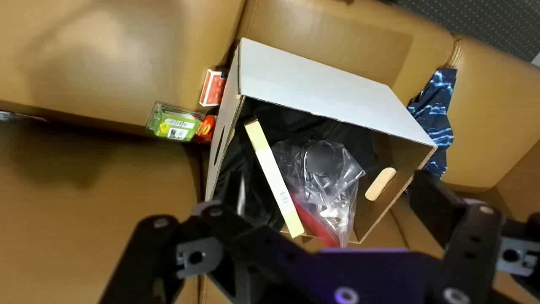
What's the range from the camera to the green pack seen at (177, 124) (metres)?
It's 0.755 metres away.
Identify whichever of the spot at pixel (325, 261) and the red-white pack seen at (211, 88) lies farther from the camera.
The more distant is the red-white pack seen at (211, 88).
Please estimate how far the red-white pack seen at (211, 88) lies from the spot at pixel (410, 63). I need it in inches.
Around 20.4 inches.
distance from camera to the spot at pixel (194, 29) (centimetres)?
Depth: 66.1 centimetres.
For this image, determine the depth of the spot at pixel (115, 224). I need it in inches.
23.8 inches.
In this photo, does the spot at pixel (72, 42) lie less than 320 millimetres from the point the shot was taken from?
nope
